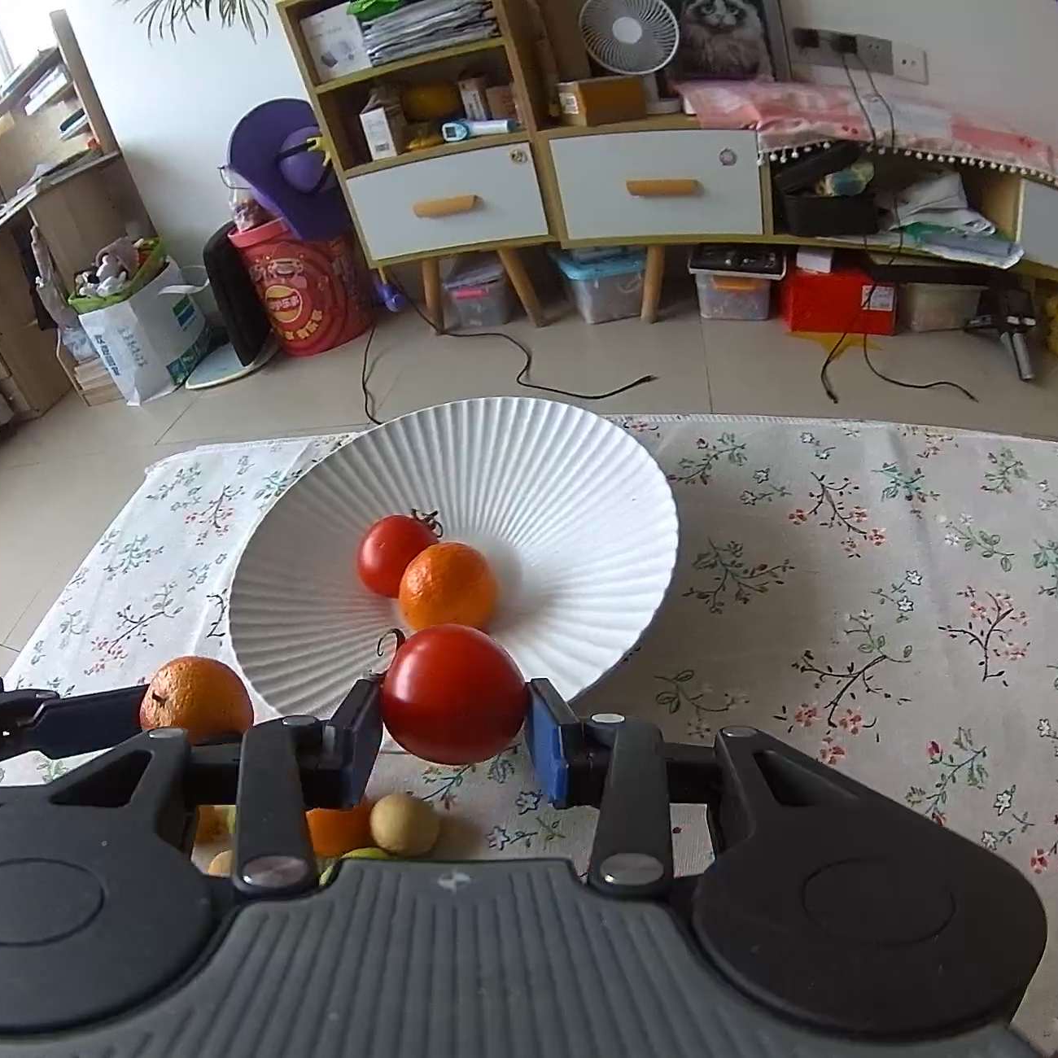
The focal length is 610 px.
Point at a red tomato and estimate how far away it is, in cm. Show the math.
Location: (454, 696)
Endpoints: (391, 665), (519, 729)
Size in the image = √((519 - 391)² + (729 - 665)²) = 143 px
True size ≈ 3.2 cm
Distance = focal length · true size / size in the image = 610 · 3.2 / 143 = 13.7 cm
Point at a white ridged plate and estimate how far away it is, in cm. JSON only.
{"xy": [562, 501], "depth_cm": 29.0}
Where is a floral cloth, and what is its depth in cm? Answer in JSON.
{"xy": [884, 596], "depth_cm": 22.8}
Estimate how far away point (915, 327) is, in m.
0.855
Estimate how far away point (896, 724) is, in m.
0.186
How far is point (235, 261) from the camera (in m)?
1.197
